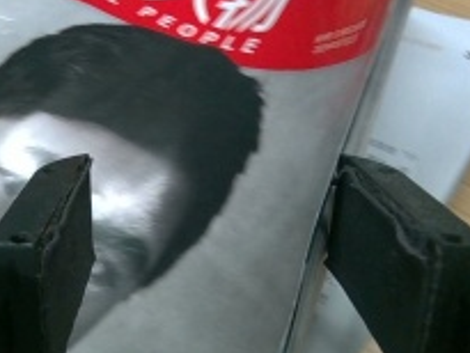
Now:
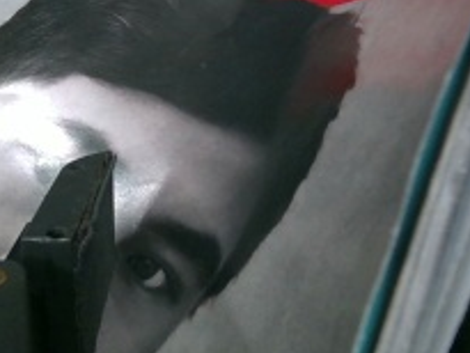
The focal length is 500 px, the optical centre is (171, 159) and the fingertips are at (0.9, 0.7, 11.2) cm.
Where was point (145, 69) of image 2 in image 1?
[93, 105]
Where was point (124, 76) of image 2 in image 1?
[76, 111]
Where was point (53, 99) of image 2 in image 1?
[21, 132]
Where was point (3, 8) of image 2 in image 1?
out of view
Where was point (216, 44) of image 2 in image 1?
[151, 83]
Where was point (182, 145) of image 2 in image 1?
[119, 164]
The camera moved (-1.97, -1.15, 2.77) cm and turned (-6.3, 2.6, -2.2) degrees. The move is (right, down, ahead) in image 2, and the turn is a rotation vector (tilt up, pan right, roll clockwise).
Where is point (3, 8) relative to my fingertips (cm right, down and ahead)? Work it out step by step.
Match in image 1: out of view, so can't triangulate
Estimated depth ≈ 14.4 cm
Right of the camera = (x − centre x) × depth ÷ focal length = (3 − 171) × 14.4 ÷ 500 = -4.8 cm
Down from the camera = (y − centre y) × depth ÷ focal length = (8 − 159) × 14.4 ÷ 500 = -4.3 cm
Offset = (right, down, depth) − fingertips = (-4.8, -4.3, 14.4) − (0.9, 0.7, 11.2) = (-5.7, -5.0, 3.2) cm
Would closing now pinch that exact spot? no
